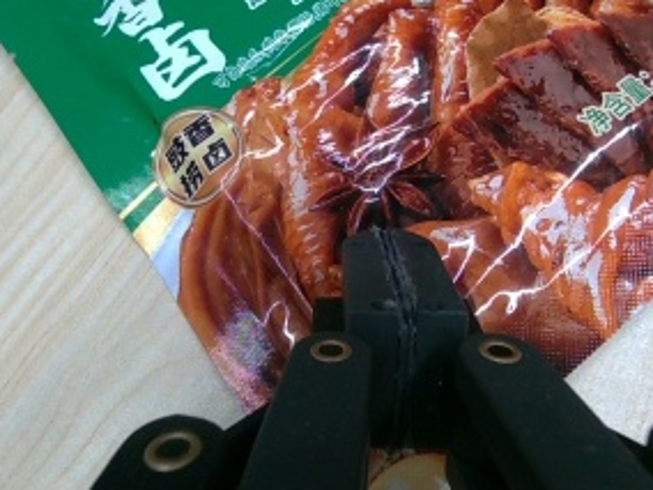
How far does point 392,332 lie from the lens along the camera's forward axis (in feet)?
0.242

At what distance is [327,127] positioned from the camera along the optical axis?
11.8 centimetres

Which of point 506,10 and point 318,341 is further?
point 506,10

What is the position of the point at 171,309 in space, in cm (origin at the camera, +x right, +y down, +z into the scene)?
(-3.6, 1.5, 11.8)

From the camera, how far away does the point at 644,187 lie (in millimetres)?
108

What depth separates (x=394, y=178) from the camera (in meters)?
0.111

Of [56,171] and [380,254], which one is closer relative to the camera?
[380,254]

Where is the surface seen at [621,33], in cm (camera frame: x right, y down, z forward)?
(7.4, -5.3, 12.2)

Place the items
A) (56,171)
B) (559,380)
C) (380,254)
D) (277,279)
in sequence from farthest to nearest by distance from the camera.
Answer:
(56,171) > (277,279) > (380,254) > (559,380)

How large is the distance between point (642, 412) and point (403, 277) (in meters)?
0.061

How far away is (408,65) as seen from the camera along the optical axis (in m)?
0.121

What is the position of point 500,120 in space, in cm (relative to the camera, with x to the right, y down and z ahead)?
(4.0, -2.8, 11.3)

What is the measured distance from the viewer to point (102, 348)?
11.7 cm

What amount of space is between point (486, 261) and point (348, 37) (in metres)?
0.067

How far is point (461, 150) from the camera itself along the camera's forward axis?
111mm

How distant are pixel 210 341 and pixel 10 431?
49mm

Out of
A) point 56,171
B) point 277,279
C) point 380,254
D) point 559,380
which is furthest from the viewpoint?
point 56,171

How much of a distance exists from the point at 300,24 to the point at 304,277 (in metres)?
0.070

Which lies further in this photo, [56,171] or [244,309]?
[56,171]

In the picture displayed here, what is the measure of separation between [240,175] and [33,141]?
0.069 meters

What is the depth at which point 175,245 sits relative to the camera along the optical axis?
121mm

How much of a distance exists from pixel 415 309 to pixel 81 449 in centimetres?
8.3

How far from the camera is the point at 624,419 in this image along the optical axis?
0.322ft
